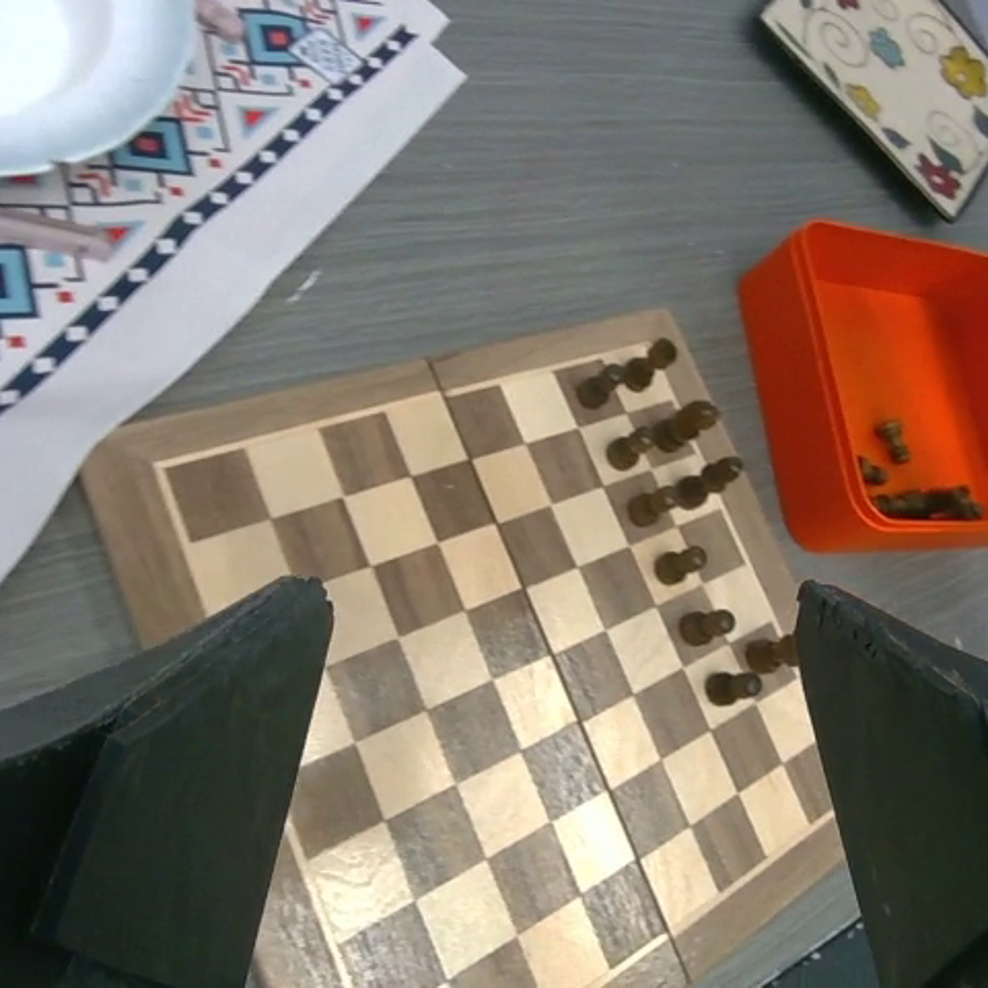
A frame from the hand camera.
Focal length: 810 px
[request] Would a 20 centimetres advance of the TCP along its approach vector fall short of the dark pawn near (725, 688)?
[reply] no
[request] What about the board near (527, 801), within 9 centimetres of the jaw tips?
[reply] no
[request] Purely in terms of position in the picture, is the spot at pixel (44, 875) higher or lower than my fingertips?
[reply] lower
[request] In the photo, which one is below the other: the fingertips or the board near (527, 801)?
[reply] the board near (527, 801)
